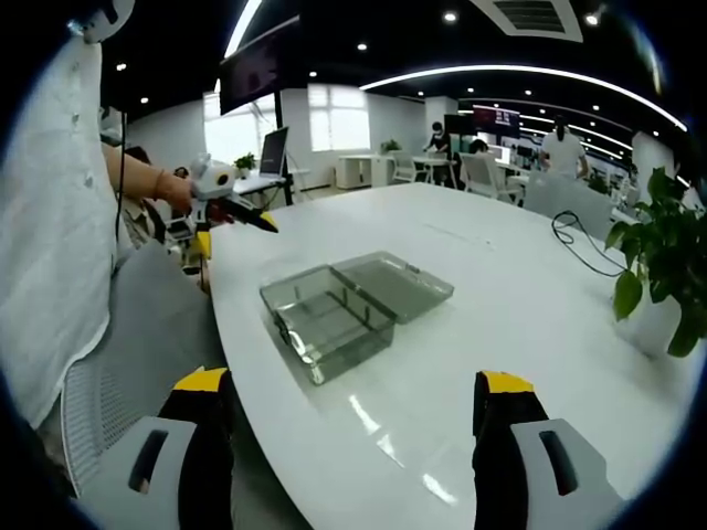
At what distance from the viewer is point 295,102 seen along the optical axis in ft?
13.24

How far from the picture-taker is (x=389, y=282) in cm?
35.6

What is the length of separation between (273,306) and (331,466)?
0.779 ft

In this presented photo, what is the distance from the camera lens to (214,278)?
0.44 meters

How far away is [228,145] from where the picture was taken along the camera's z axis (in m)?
3.73

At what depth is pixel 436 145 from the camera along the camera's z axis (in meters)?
3.69

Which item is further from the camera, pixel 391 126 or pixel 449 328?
pixel 391 126

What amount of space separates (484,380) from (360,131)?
5.99 m

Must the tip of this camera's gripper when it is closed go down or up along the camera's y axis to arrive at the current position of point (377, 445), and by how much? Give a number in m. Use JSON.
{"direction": "down", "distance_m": 0.095}

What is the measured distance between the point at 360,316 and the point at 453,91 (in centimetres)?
642.5

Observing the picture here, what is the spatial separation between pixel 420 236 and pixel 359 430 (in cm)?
48.1

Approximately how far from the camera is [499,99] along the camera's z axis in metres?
3.73

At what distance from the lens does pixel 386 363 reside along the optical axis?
250mm

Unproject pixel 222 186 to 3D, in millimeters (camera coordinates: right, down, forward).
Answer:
(-233, -148, 348)

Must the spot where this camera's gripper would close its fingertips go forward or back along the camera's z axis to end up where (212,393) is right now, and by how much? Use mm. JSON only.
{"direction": "back", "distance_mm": 52}

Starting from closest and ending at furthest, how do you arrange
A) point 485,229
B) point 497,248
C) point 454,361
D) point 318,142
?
point 454,361 → point 497,248 → point 485,229 → point 318,142

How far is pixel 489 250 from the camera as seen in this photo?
1.605 feet

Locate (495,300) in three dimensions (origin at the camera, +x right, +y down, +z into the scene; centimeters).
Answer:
(23.0, 5.1, 32.9)

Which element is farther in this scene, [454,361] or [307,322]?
[307,322]

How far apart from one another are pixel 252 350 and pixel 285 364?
0.06m

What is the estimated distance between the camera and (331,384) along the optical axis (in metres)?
0.23

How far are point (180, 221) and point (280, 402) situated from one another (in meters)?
2.58

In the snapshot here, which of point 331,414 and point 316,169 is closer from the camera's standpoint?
point 331,414

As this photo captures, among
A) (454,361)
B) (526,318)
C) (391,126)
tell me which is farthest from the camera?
(391,126)

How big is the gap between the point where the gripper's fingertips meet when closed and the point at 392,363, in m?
0.14

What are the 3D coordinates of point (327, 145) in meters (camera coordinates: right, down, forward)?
(-0.612, -2.844, 4.776)

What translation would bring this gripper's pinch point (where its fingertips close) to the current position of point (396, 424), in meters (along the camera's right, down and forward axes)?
(0.035, 0.085, 0.058)
